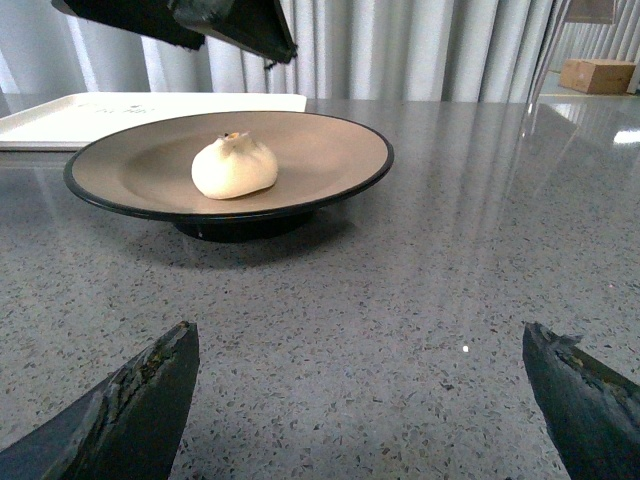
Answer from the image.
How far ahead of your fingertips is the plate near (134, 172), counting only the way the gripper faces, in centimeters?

The plate near (134, 172) is 20.9 centimeters ahead.

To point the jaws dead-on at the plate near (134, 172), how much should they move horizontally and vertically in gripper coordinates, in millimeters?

You'd move 148 millimeters left and 33 millimeters down.

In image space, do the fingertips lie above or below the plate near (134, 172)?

The fingertips appear below the plate near (134, 172) in the photo.

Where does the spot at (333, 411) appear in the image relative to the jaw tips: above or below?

In the image, the spot at (333, 411) is below the jaw tips.

